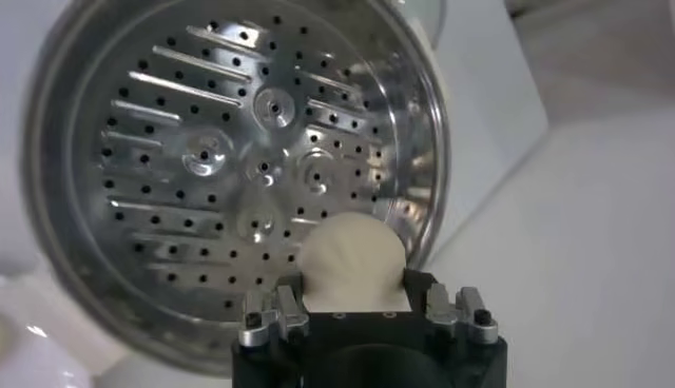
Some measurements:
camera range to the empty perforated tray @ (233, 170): 29.6 cm
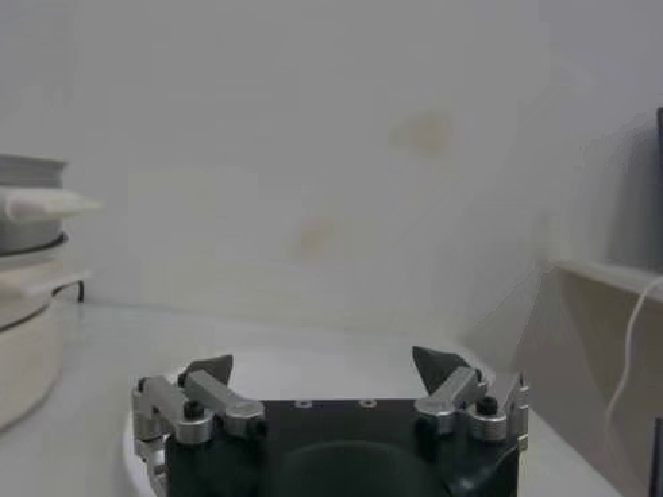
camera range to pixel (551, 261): 73.2 cm
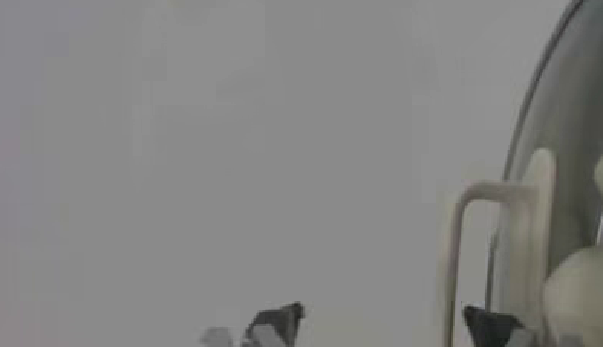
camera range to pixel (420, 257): 53.0 cm
